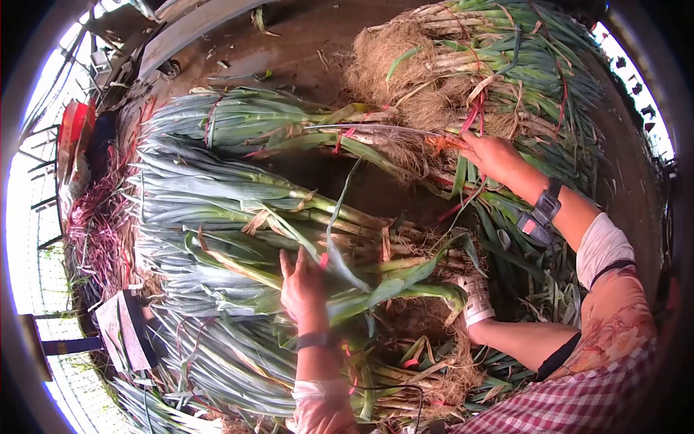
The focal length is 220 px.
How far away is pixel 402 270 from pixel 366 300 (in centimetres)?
8.9

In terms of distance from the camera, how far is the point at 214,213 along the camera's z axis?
42.9cm

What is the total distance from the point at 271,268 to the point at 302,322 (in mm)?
135

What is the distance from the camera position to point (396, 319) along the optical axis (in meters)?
0.539

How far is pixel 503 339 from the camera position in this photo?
1.179 ft

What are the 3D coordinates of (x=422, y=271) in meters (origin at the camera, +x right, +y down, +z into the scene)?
(0.131, 0.079, 0.367)

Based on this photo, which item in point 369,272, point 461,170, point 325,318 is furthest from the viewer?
point 461,170

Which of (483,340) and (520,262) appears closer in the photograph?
(483,340)

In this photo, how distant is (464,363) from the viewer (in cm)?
44.2

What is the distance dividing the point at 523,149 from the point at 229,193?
0.783 metres

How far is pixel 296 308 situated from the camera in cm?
36.7

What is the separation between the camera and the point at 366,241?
0.415m

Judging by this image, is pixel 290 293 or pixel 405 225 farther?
pixel 405 225

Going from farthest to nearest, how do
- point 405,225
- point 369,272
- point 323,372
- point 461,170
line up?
1. point 461,170
2. point 405,225
3. point 369,272
4. point 323,372

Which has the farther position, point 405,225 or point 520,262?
point 520,262

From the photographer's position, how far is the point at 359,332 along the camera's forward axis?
1.651 feet

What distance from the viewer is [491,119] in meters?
0.444

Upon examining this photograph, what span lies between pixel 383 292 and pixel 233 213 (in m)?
0.343

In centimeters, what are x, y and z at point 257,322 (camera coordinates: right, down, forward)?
(-22.0, 23.6, 47.7)

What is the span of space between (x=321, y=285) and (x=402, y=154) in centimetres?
35.5

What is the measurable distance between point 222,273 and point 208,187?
0.619ft

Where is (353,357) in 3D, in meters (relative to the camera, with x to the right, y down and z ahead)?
(0.015, 0.311, 0.462)

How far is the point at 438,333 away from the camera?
0.527m
